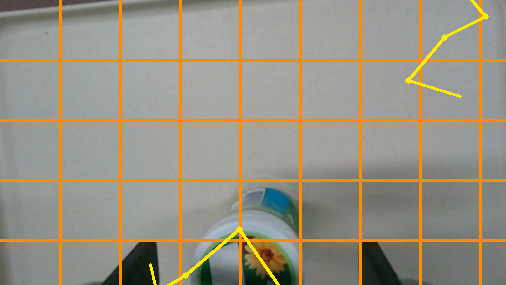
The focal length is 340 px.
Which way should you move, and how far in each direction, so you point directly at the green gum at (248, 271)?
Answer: 0.5 cm to the left, 1.3 cm down
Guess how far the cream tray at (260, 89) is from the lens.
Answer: ~23.9 cm
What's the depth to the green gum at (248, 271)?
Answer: ~15.5 cm
